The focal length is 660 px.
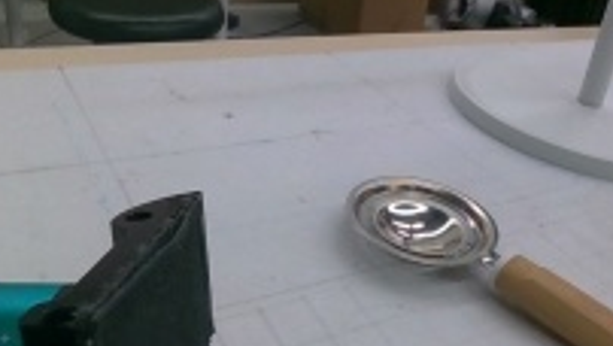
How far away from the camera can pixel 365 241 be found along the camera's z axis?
312 mm

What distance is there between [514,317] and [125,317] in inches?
9.08

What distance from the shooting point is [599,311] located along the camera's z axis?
0.828 ft

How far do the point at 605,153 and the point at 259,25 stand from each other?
2.269 metres

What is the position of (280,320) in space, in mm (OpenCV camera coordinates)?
(-10, 58, 260)

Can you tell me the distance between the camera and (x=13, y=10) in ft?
6.317

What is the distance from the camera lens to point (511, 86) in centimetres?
48.4

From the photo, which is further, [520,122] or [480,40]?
[480,40]

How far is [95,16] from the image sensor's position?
1183 mm

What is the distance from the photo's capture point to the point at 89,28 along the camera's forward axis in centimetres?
119.1

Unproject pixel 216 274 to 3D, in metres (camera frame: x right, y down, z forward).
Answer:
(-0.037, 0.043, 0.282)

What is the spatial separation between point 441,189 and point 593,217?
0.093m

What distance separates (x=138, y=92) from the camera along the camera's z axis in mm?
433

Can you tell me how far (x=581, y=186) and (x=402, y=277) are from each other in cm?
15.9

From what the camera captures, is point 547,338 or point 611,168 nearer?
point 547,338

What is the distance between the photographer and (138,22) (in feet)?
3.876

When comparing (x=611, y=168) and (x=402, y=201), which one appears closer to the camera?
(x=402, y=201)

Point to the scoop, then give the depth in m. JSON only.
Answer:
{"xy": [523, 283], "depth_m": 0.267}
